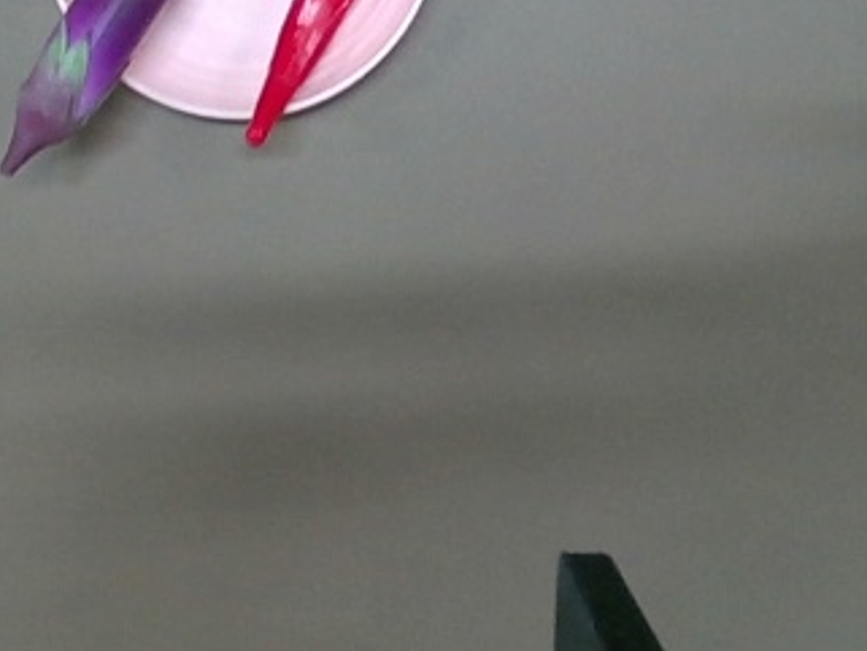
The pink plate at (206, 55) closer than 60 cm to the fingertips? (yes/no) yes
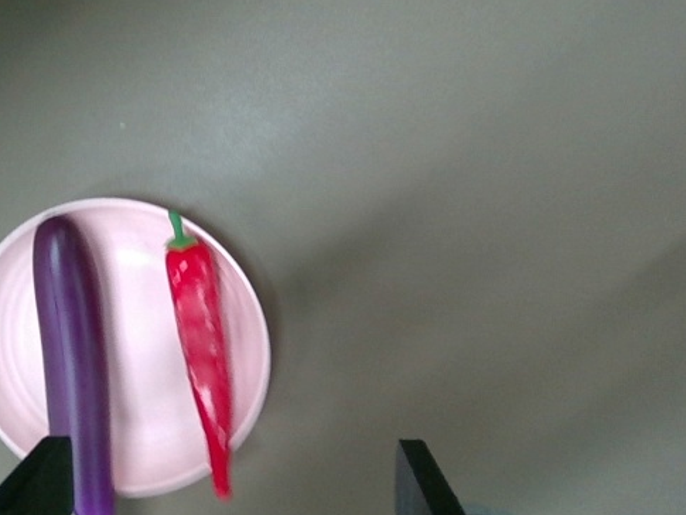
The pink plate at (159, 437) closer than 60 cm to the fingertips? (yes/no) yes
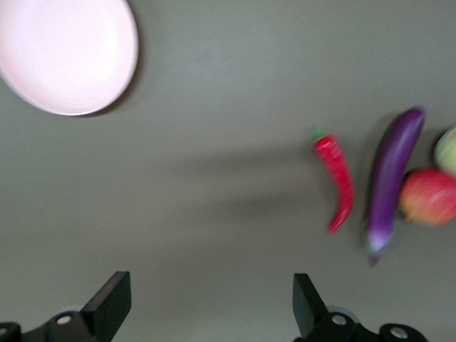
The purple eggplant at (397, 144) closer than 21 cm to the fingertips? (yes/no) no
